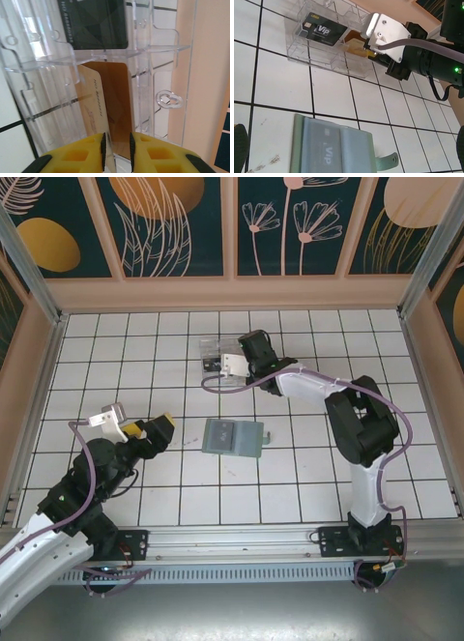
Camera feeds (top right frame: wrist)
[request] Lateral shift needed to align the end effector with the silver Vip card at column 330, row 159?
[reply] Close to 2.9 cm left.
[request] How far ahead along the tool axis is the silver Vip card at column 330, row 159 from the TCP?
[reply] 14.6 cm more.
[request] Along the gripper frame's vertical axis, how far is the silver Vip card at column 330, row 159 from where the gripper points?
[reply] Approximately 20.2 cm down.
